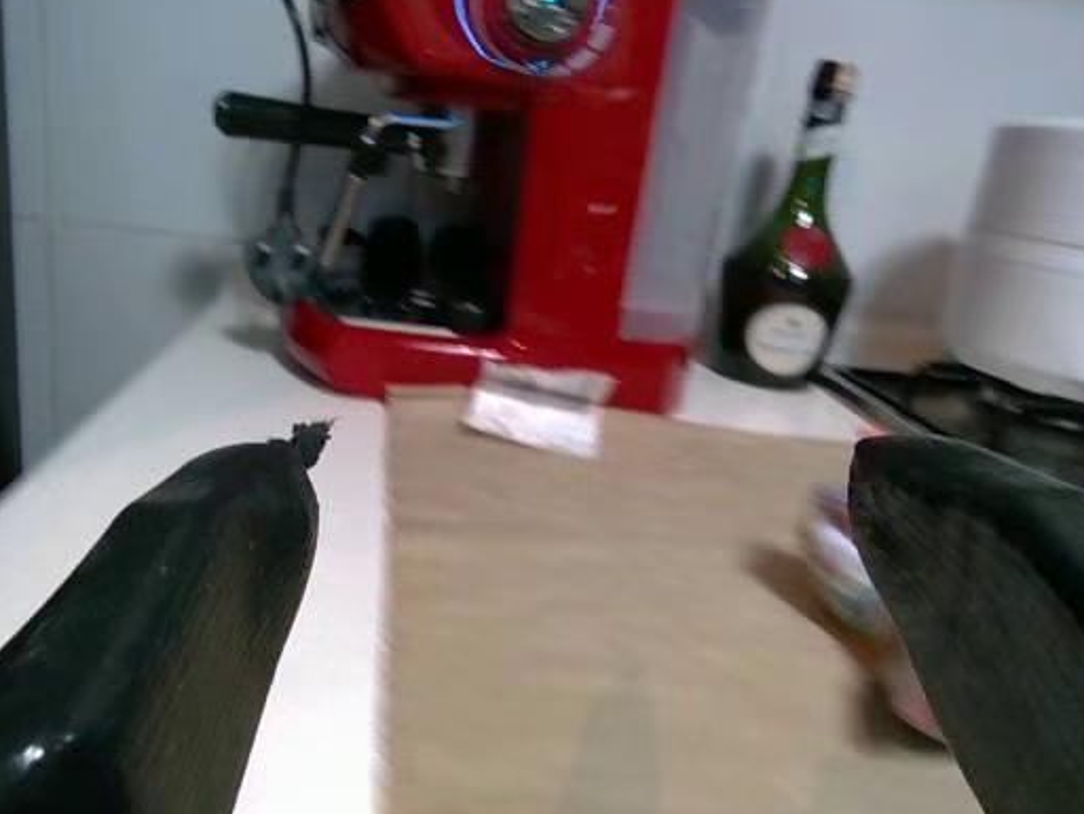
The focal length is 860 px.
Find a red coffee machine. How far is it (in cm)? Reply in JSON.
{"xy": [561, 47], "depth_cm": 45.0}
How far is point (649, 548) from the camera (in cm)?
35.8
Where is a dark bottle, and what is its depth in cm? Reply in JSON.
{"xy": [787, 280], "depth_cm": 62.2}
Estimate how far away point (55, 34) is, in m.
0.619
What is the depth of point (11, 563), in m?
0.284
